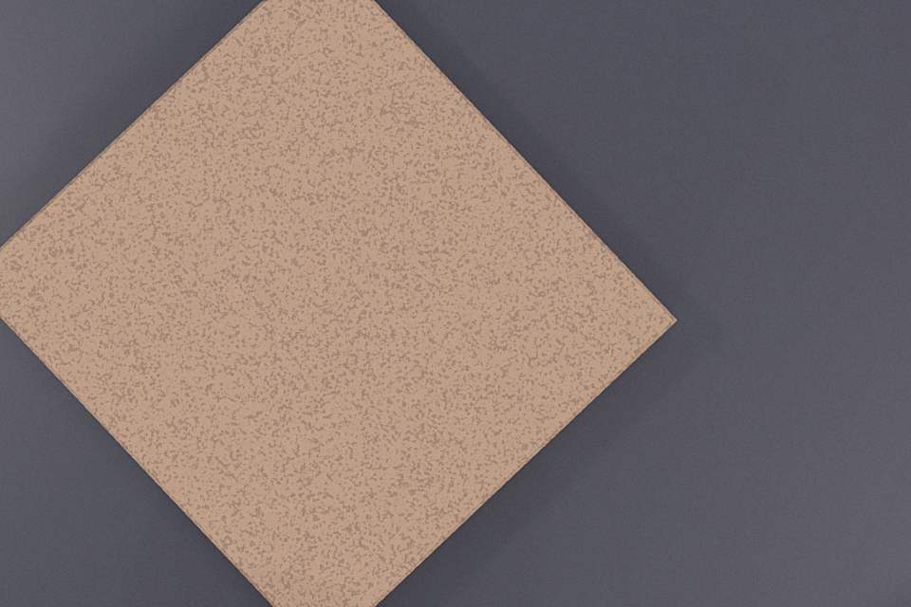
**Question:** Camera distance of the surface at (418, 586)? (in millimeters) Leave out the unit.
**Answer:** 460

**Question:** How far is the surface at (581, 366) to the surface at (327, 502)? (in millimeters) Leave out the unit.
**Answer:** 63

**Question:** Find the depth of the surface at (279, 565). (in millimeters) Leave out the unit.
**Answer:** 438

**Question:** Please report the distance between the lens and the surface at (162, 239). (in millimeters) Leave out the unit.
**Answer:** 439

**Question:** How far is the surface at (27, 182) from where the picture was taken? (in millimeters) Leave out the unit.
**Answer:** 462

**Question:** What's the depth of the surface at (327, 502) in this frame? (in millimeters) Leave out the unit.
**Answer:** 438

